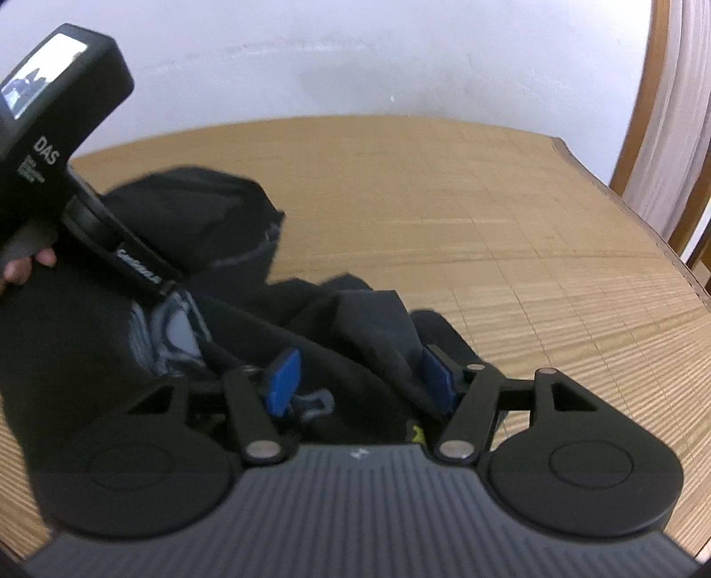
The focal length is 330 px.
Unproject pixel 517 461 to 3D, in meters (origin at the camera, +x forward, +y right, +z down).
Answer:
(0.054, 0.030, 0.030)

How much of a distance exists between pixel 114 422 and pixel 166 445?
0.061 feet

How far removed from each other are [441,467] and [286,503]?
0.029 m

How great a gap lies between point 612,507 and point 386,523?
40 mm

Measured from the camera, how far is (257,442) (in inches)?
2.50

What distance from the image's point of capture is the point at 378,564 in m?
0.035

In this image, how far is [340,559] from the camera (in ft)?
0.120

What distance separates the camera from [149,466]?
1.97 inches

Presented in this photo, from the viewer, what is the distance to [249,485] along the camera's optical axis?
5.1cm

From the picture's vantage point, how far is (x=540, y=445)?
57mm

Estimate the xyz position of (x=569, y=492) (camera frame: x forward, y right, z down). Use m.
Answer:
(0.044, 0.037, 0.033)

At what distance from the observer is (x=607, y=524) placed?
0.112 feet

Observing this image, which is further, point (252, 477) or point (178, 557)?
point (252, 477)

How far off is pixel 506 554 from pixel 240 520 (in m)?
0.041

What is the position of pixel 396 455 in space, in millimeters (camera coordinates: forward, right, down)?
(60, 6, 29)

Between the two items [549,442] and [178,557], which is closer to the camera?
[178,557]

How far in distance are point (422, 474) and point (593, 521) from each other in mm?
33

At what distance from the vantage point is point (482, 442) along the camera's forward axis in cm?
6.3

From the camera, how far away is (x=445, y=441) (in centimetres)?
6.3
